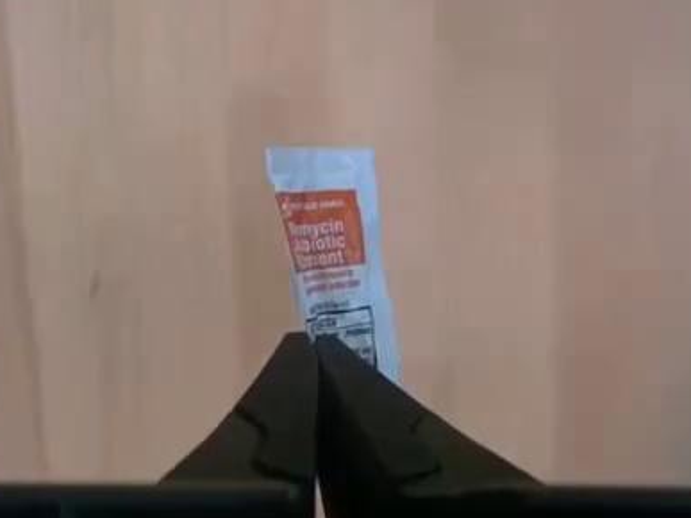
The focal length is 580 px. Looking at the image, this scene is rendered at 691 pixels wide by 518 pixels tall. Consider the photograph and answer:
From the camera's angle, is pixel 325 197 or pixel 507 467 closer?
pixel 507 467

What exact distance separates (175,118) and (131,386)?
121 mm

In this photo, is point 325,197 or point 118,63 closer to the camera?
point 325,197

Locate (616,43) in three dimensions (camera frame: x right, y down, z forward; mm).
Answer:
(113, -91, 268)

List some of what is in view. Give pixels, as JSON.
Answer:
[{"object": "packet", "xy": [341, 327]}]

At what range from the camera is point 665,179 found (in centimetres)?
27.4

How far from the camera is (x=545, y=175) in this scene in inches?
10.55

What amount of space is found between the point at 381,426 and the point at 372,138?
0.200 metres

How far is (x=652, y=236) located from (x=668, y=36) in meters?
0.084

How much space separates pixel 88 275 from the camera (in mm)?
246

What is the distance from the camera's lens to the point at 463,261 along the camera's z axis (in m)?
0.266

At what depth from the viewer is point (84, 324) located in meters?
0.247

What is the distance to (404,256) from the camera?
263 mm

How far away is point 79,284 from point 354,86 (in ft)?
0.489

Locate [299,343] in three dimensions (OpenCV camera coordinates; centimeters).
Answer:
(-0.8, 1.5, 10.1)

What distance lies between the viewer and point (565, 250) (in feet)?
0.890

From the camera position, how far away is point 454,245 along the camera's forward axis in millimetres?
265

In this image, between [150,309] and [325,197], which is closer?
[325,197]
